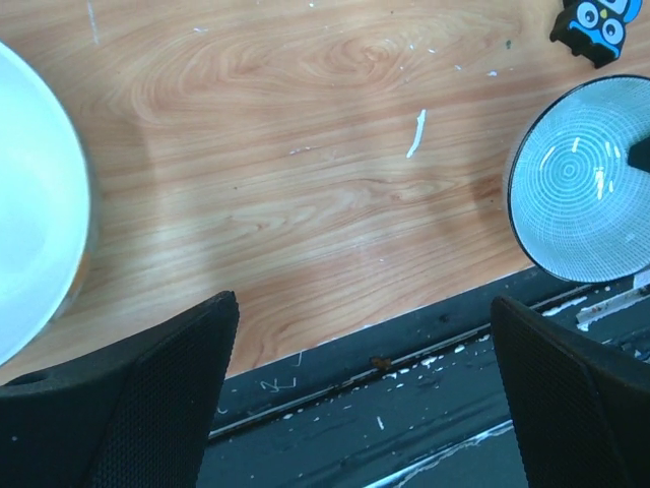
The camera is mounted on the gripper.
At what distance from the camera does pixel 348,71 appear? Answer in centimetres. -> It's 27.5 centimetres away.
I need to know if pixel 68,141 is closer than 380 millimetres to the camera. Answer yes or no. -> yes
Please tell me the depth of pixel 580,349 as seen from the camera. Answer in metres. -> Roughly 0.091 metres.
